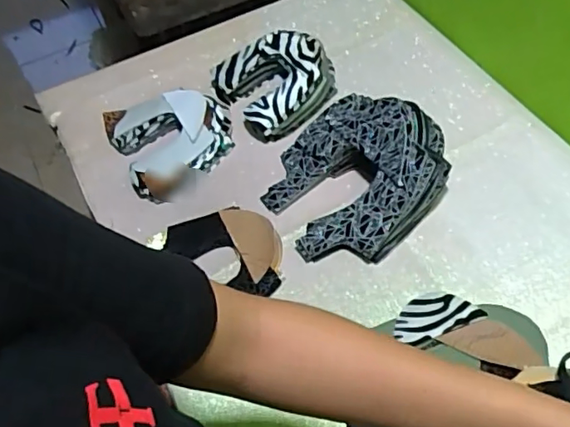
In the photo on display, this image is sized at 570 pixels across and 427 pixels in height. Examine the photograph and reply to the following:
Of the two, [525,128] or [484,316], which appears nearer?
[484,316]

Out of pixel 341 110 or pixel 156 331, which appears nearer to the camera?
pixel 156 331

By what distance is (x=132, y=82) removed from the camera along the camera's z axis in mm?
853

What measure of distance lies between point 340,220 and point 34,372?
0.489 meters

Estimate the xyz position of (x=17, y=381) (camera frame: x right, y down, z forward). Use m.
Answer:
(-0.096, 0.060, 0.197)

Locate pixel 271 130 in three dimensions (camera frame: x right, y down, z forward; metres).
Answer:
(-0.019, -0.113, 0.752)

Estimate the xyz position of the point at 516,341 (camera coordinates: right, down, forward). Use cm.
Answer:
(24.4, 13.5, 58.2)

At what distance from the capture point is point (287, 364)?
0.347m

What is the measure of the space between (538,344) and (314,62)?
45.6 cm

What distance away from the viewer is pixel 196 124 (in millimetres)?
753

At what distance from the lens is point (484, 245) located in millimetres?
658

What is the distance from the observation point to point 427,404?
334 millimetres

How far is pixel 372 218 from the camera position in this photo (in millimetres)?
652

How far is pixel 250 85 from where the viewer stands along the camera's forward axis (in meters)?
0.820

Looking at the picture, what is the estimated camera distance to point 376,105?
0.681 metres

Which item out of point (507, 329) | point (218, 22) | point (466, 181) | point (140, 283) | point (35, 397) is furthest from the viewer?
point (218, 22)

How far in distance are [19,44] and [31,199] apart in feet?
6.832

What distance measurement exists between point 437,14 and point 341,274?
0.523 metres

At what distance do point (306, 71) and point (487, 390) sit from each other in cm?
54.2

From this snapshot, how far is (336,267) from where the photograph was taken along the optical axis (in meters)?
0.661

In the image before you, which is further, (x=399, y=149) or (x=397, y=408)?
(x=399, y=149)

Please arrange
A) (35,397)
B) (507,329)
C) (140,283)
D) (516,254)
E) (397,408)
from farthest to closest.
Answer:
(516,254) → (507,329) → (397,408) → (140,283) → (35,397)

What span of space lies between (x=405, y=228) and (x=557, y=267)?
180 millimetres
